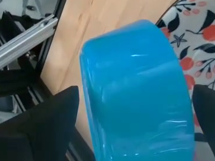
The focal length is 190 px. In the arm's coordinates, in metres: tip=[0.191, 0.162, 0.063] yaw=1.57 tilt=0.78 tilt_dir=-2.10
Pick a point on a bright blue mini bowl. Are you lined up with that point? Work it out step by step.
Bright blue mini bowl: pixel (135, 92)
Spot straight below the gripper: (137, 92)
Gap right in the image: about 0.004 m
Gap up in the image: about 0.002 m
Image right, in the arm's axes = (cos(yaw), sin(yaw)) = (cos(1.57), sin(1.57)) = (0.001, 1.000)
Image up, in the arm's axes = (-sin(yaw), cos(yaw)) = (-1.000, 0.001)
Move = gap right * image right + gap up * image up = 0.004 * (0.001, 1.000) + 0.002 * (-1.000, 0.001) = (-0.002, 0.004) m
Goal = tip + move = (0.191, 0.162) + (-0.002, 0.004) = (0.189, 0.166) m
Length of the move = sqrt((-0.002)^2 + 0.004^2) = 0.004 m
Lined up (within 0.02 m)? 0.004 < 0.02, so yes
